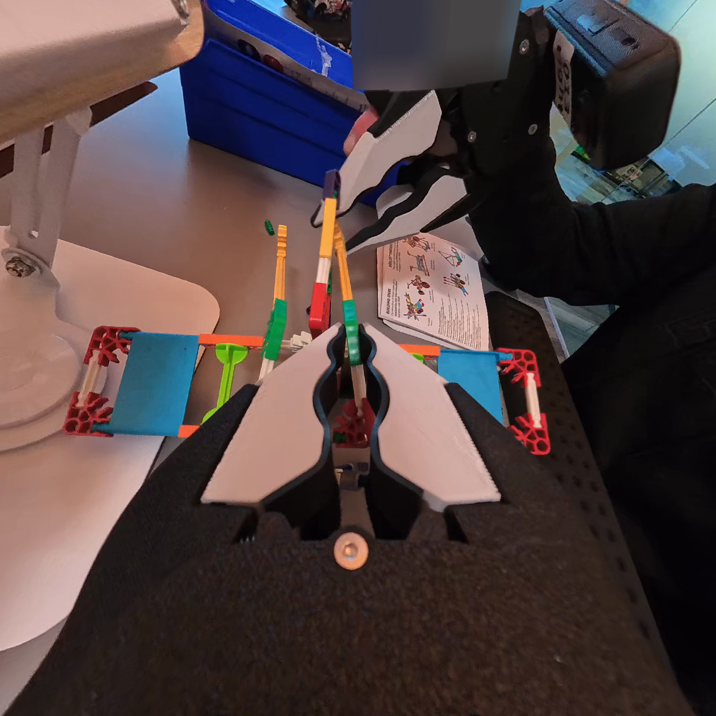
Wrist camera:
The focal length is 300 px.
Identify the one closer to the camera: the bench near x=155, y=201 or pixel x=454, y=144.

Pixel x=454, y=144.

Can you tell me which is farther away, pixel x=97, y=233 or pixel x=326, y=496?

Pixel x=97, y=233.

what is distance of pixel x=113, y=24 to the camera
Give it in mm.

87 millimetres.

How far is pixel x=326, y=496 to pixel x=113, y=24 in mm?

146 millimetres.

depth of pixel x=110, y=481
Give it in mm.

167 millimetres.

